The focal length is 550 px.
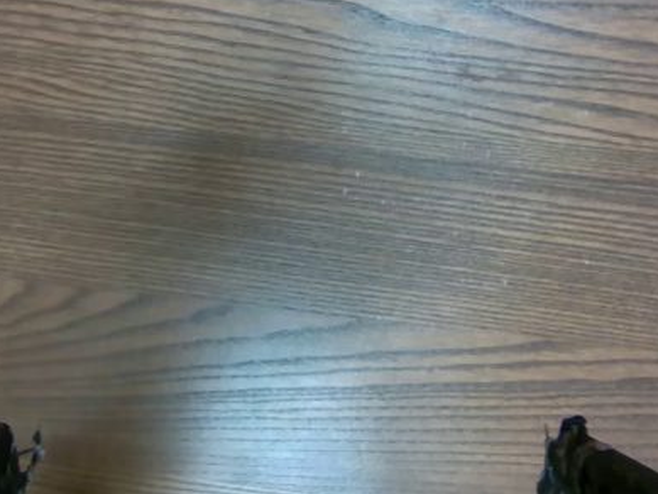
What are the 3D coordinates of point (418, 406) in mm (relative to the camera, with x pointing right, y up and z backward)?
(52, -93, -321)

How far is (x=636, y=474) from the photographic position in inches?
3.08

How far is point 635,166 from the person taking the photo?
28.3cm

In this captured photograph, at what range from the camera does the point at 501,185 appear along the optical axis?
0.934ft

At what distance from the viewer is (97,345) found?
12.07 inches

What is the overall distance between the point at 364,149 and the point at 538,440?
0.200 m

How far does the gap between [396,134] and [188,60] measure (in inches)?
4.25

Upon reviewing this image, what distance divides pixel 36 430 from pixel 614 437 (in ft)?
1.137

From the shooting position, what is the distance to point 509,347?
310 millimetres

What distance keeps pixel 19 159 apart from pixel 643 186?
31.9 centimetres

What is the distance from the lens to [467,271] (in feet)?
0.976

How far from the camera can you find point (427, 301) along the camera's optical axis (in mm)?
302

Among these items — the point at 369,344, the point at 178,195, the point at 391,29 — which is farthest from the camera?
the point at 369,344

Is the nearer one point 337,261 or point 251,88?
point 251,88

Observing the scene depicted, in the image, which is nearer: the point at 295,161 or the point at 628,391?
the point at 295,161

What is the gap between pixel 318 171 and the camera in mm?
281

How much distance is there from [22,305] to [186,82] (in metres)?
0.158

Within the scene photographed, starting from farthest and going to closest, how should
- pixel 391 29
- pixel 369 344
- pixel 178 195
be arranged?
pixel 369 344
pixel 178 195
pixel 391 29

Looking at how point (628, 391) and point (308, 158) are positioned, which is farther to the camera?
point (628, 391)

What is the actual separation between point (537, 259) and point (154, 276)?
8.05 inches

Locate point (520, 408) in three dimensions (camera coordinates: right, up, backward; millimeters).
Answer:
(109, -93, -321)

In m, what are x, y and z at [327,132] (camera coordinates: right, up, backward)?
(-0.001, 0.057, -0.275)

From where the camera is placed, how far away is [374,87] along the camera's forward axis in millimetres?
270
